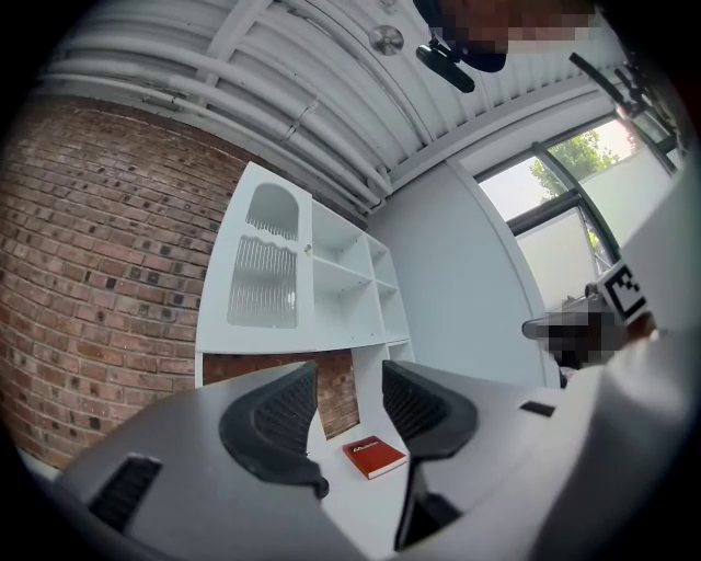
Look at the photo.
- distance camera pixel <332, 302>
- About 36.3 in
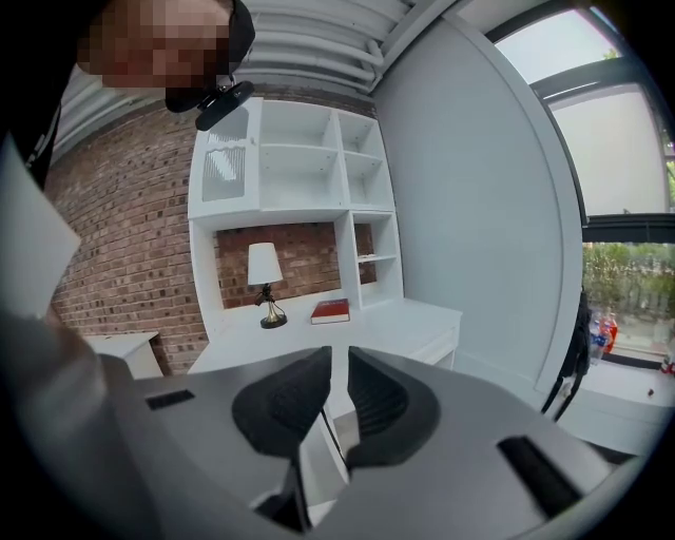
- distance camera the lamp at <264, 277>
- About 25.1 in
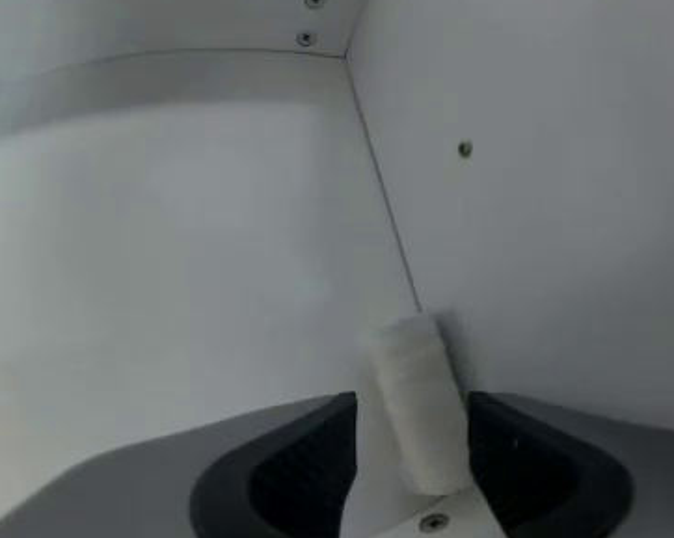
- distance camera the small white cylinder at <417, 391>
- About 4.7 in
